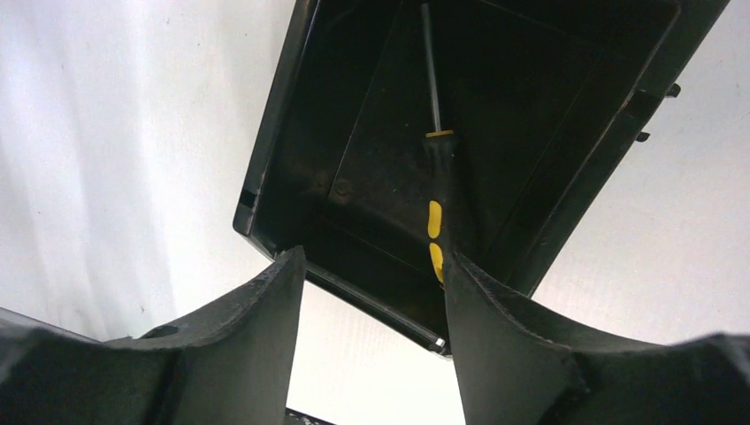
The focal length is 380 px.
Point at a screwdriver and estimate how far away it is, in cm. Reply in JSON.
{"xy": [441, 141], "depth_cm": 19.1}
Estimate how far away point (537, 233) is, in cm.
13.7
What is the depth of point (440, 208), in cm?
19.4
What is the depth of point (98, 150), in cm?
28.1
